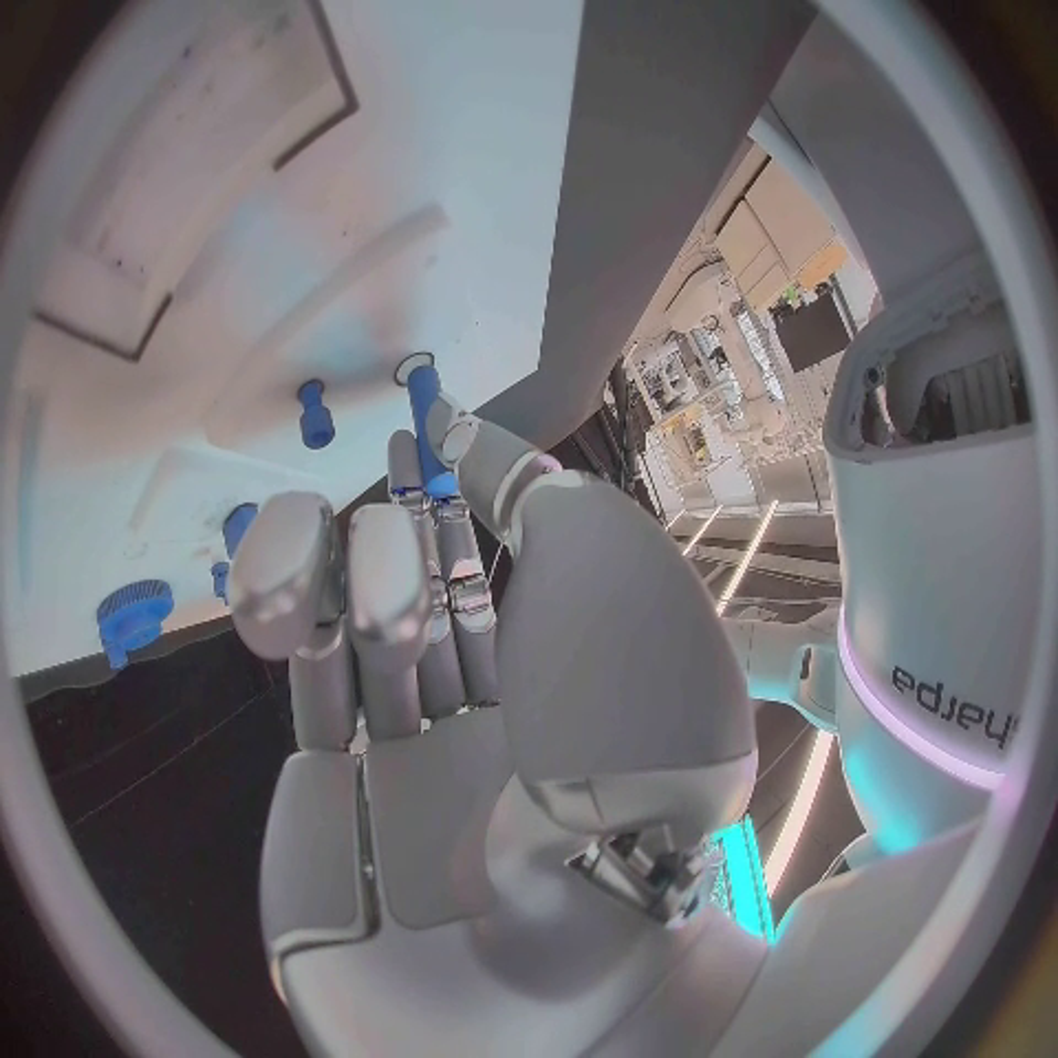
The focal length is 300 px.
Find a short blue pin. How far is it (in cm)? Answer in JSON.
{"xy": [316, 413], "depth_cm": 9.3}
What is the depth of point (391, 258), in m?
0.078
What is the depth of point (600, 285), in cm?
17.3
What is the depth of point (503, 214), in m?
0.088
